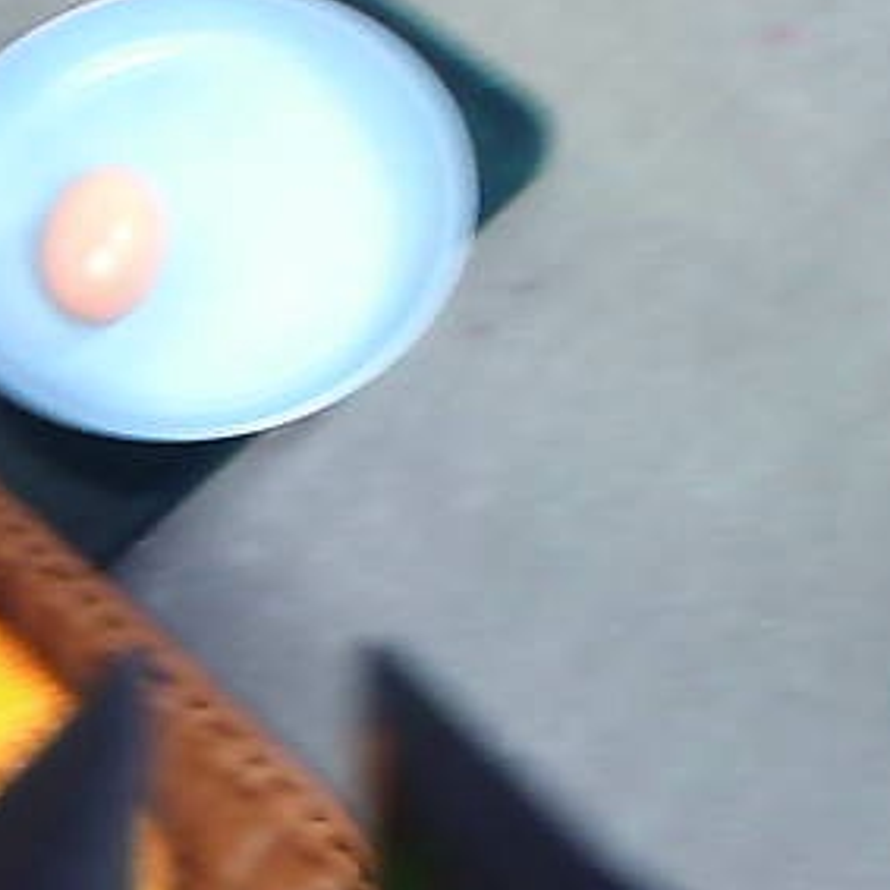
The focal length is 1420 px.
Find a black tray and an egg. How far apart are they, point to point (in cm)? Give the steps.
Black tray: pixel (102, 495), depth ≈ 49.9 cm
Egg: pixel (102, 228), depth ≈ 52.4 cm
Offset in the image plane ≈ 9.6 cm
Depth offset = 52.4 - 49.9 = 2.5 cm
Distance = sqrt(offset in the image plane^2 + depth offset^2) = sqrt(9.6^2 + 2.5^2) = 9.9 cm
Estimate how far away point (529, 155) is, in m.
0.56
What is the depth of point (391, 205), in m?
0.54
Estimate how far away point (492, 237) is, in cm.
54.9
